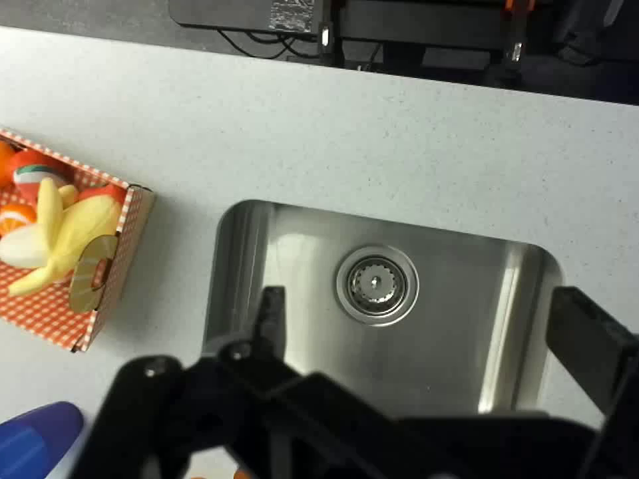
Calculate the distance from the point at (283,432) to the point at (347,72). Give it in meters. 0.480
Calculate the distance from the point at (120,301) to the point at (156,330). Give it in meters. 0.056
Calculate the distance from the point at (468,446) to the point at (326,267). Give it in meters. 0.622
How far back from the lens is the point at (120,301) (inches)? 23.1
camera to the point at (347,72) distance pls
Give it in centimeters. 52.2
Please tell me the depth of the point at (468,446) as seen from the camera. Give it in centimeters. 8.8
